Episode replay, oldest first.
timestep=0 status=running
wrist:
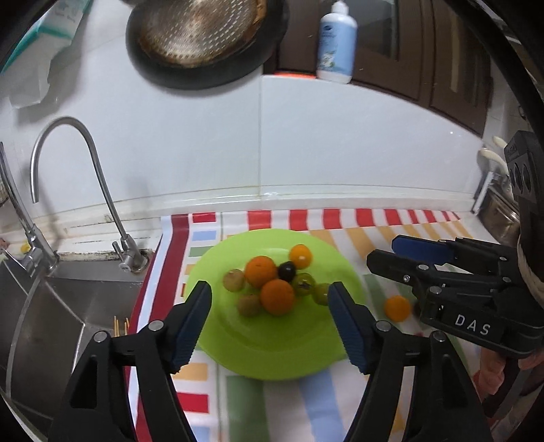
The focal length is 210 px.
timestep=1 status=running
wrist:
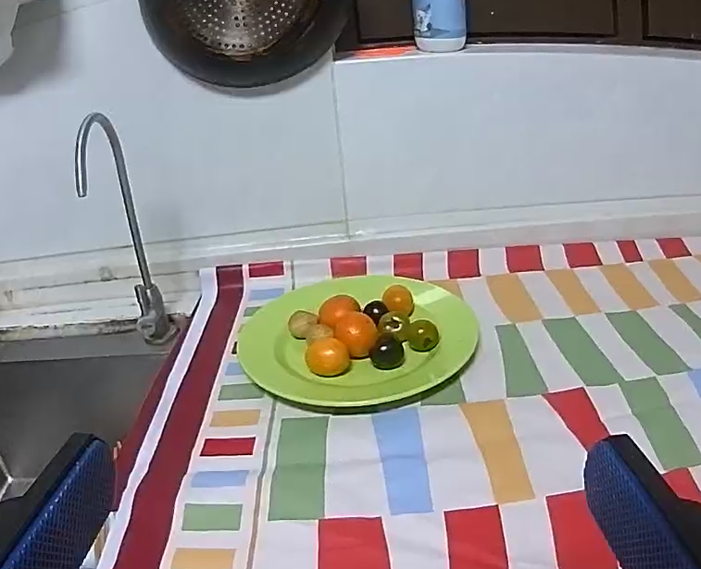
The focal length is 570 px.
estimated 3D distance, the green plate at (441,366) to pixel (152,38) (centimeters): 44.9
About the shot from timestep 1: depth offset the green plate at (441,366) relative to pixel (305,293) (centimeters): -13.6
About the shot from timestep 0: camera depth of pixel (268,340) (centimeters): 20.1
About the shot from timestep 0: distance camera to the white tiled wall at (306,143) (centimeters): 31.0
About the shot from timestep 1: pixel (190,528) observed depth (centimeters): 33.8
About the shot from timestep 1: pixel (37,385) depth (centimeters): 58.5
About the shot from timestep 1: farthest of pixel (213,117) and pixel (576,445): pixel (213,117)
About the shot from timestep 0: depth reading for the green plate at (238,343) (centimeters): 19.1
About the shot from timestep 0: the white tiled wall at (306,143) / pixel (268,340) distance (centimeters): 28.5
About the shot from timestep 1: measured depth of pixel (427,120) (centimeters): 60.8
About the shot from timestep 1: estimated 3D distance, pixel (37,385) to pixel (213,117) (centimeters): 37.0
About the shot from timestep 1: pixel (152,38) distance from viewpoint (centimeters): 54.7
